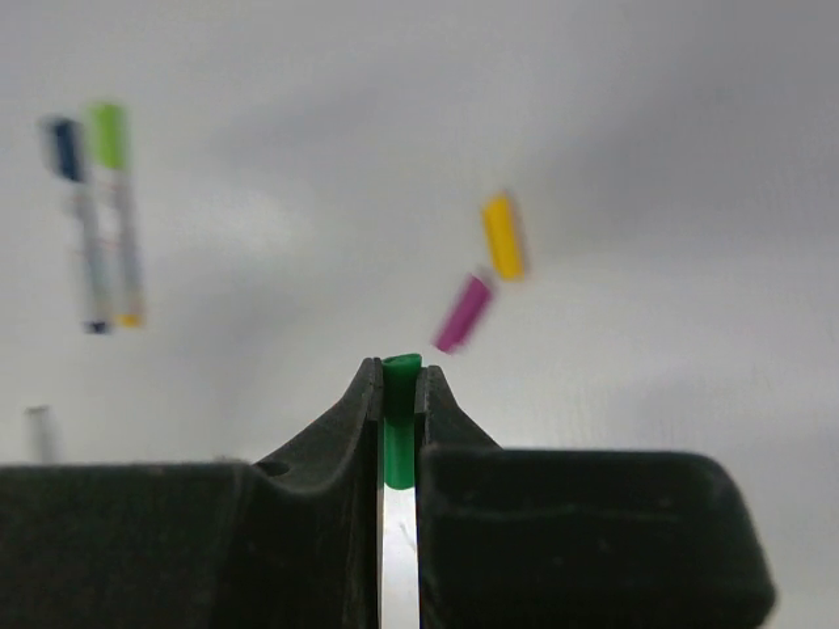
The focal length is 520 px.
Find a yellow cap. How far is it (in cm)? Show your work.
Position in the image: (502, 237)
Endpoints: (496, 197), (509, 279)
Size in the image = √((509 - 496)² + (279 - 197)²) = 83 px
True size ≈ 4.1 cm
Distance = focal length × true size / size in the image = 520 × 4.1 / 83 = 25.7 cm
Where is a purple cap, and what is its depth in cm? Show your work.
Position in the image: (462, 312)
Endpoints: (445, 351), (487, 275)
Size in the image = √((487 - 445)² + (351 - 275)²) = 87 px
True size ≈ 4.5 cm
Distance = focal length × true size / size in the image = 520 × 4.5 / 87 = 26.9 cm
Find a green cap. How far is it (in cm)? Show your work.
Position in the image: (401, 400)
Endpoints: (401, 355), (401, 489)
Size in the image = 489 - 355 = 134 px
True size ≈ 3.6 cm
Distance = focal length × true size / size in the image = 520 × 3.6 / 134 = 14.0 cm
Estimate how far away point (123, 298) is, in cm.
33.0
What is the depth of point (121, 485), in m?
0.03
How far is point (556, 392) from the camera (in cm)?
26.1
